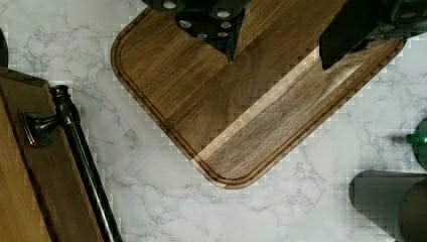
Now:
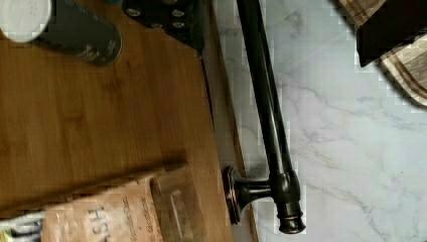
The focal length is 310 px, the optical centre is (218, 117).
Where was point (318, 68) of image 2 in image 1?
[153, 168]
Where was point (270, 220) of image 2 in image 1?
out of view
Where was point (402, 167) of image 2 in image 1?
[220, 231]
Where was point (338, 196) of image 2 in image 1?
out of view
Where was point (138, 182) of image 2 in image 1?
out of view
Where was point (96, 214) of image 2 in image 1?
out of view
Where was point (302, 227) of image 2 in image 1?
out of view
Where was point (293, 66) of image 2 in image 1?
[135, 169]
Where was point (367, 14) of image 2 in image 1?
[175, 129]
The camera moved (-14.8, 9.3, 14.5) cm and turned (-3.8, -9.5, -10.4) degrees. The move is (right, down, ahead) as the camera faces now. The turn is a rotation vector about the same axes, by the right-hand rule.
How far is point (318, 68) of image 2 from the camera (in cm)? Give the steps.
Same point in image 1: (153, 168)
Lens distortion: small
Corrected for the turn = (153, 168) rotated by (3.8, 9.5, 10.4) degrees = (199, 139)
Shift in x = 199 - 318 = -119 px
Pixels from centre = 199 - 218 = -19 px
Depth = (focal length · move right - pixels from centre · move ahead) / shift = (310 · (-14.8) - (-19) · 14.5) / (-119) = (-4588 - (-275.5)) / (-119) = -4312.5 / (-119) = 36.2 cm
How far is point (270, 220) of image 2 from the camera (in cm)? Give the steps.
Same point in image 1: out of view, so can't triangulate
Depth ≈ 37.3 cm
